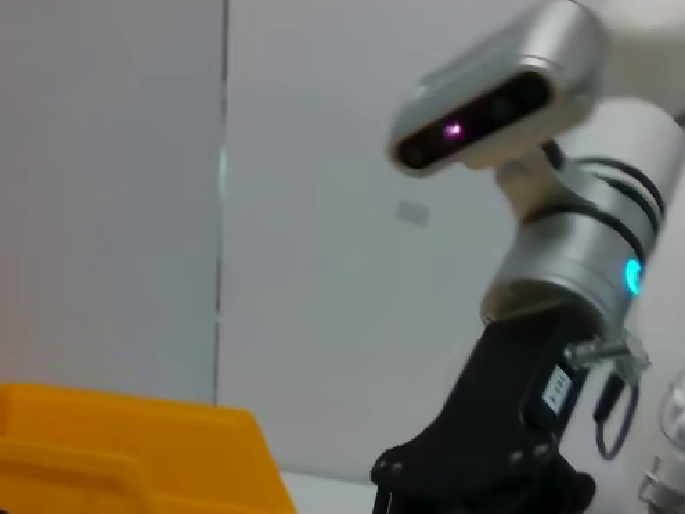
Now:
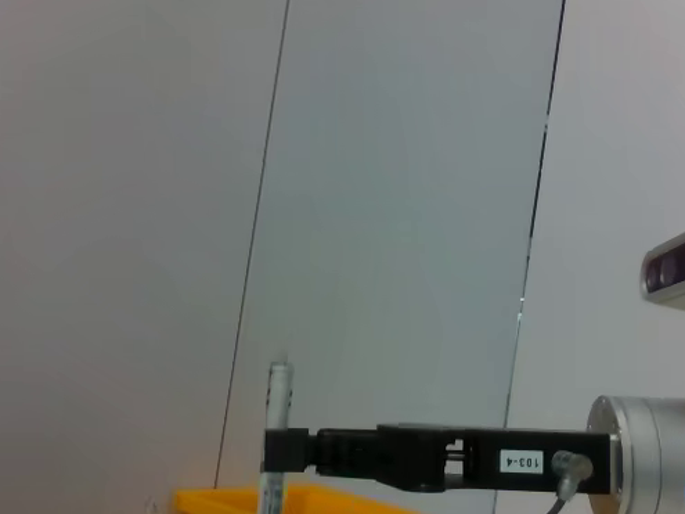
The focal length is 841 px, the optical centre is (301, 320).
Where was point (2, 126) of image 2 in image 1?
out of view
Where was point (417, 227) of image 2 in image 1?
[102, 92]
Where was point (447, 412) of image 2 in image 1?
[159, 286]
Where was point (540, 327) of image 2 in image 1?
[244, 191]
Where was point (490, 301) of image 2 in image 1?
[192, 168]
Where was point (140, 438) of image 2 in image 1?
out of view
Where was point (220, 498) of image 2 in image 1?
out of view
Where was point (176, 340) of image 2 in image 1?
out of view
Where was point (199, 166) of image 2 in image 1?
out of view
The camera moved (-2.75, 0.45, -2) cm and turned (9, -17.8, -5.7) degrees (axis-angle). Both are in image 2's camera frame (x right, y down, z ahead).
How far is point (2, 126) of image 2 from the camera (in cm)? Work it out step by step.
Same point in image 1: out of view, so can't triangulate
Depth: about 41.7 cm
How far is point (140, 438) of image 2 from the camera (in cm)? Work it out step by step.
Same point in image 1: out of view, so can't triangulate
Depth: about 50.5 cm
